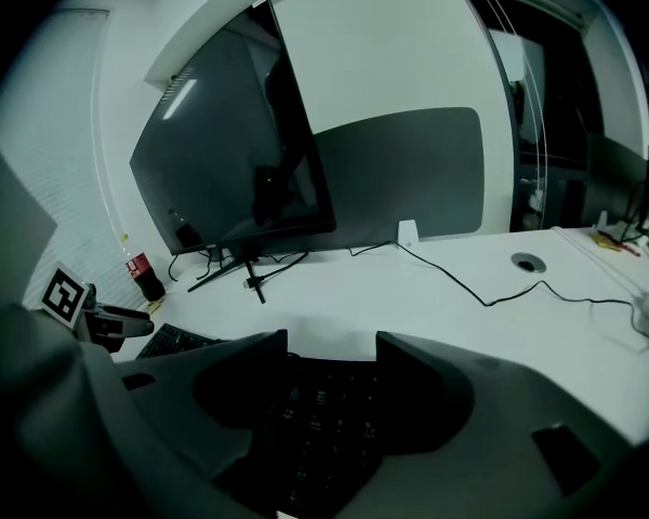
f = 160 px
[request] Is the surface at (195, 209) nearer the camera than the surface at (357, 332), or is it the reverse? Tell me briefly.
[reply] It looks like the surface at (357, 332) is nearer.
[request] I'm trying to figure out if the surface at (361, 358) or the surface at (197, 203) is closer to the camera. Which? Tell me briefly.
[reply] Pretty sure it's the surface at (361, 358).
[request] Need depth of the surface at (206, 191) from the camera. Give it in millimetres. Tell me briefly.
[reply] It's 258 mm away.
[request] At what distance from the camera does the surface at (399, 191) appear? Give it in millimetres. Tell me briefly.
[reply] Its depth is about 274 mm.
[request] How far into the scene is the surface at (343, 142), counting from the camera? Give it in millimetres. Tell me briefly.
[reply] The depth is 255 mm.
